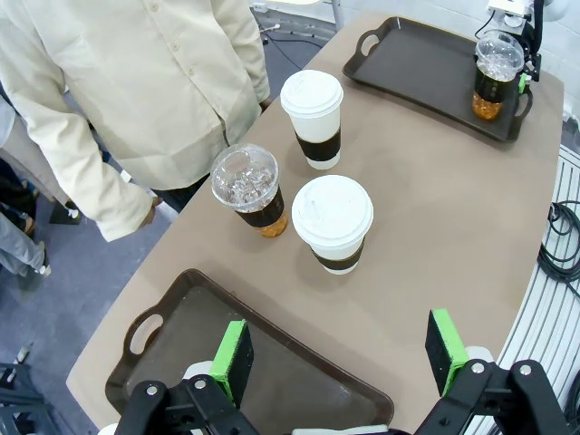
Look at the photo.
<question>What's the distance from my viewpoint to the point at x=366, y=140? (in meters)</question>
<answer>About 0.586m from the camera.</answer>
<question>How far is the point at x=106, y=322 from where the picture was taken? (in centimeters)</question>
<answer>Somewhere near 53.1cm.</answer>
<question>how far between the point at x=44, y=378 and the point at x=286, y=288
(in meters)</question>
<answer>The distance is about 1.929m.</answer>
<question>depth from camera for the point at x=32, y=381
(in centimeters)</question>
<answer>142.6cm.</answer>
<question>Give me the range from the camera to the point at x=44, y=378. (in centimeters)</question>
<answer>Roughly 142.2cm.</answer>
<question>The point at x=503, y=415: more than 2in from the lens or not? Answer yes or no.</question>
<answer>Yes.</answer>
